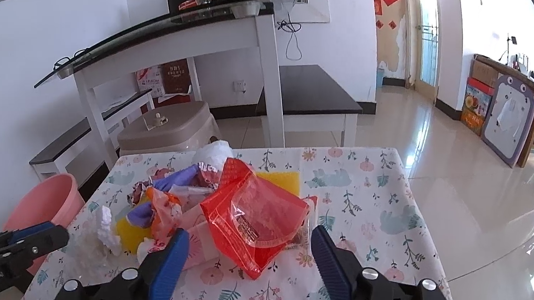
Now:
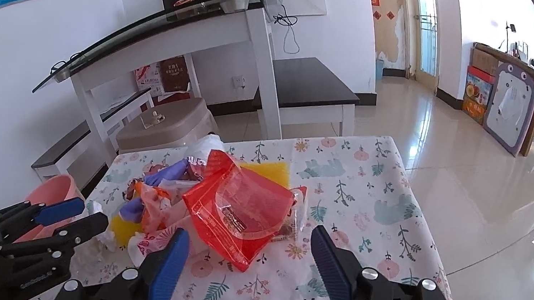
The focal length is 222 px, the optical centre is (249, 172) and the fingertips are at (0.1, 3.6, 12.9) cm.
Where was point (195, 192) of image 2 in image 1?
[212, 200]
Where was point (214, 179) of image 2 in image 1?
[229, 187]
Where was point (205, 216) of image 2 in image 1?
[221, 225]
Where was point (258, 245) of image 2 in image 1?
[271, 253]
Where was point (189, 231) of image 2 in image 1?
[201, 237]
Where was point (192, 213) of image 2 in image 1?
[209, 222]
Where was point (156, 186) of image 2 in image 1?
[167, 192]
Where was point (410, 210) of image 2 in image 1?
[414, 221]
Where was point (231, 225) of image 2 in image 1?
[245, 234]
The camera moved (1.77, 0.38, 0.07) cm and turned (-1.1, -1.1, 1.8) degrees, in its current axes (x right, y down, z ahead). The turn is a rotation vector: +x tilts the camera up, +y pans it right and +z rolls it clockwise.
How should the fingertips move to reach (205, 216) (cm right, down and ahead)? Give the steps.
Match in image 1: (221, 225)
Lens distortion: small
With the camera's turn undone = (221, 225) rotated by (1.1, 1.1, -1.8) degrees = (227, 221)
Disparity in x = 227 - 205 = 22 px
Pixels from centre = 227 - 249 = -22 px
Depth = (focal length × move right - pixels from centre × move ahead) / disparity = (222 × 1.77 - (-22) × 0.07) / 22 = (392.94 - (-1.54)) / 22 = 394.48 / 22 = 17.9 cm
Right of the camera ≈ -3.7 cm
Down from the camera ≈ 3.7 cm
Offset = (right, down, depth) - fingertips = (-3.7, 3.7, 17.9) - (0.1, 3.6, 12.9) = (-3.8, 0.1, 5.0) cm
Would the fingertips close on that exact spot? no
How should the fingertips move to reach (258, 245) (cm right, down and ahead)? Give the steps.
Match in image 1: (271, 253)
Lens distortion: small
With the camera's turn undone = (271, 253) rotated by (1.1, 1.1, -1.8) degrees = (278, 248)
Disparity in x = 278 - 258 = 20 px
Pixels from centre = 278 - 249 = 29 px
Depth = (focal length × move right - pixels from centre × move ahead) / disparity = (222 × 1.77 - 29 × 0.07) / 20 = (392.94 - 2.03) / 20 = 390.91 / 20 = 19.5 cm
Right of the camera ≈ 0.8 cm
Down from the camera ≈ 6.7 cm
Offset = (right, down, depth) - fingertips = (0.8, 6.7, 19.5) - (0.1, 3.6, 12.9) = (0.7, 3.1, 6.6) cm
Would the fingertips close on that exact spot? no
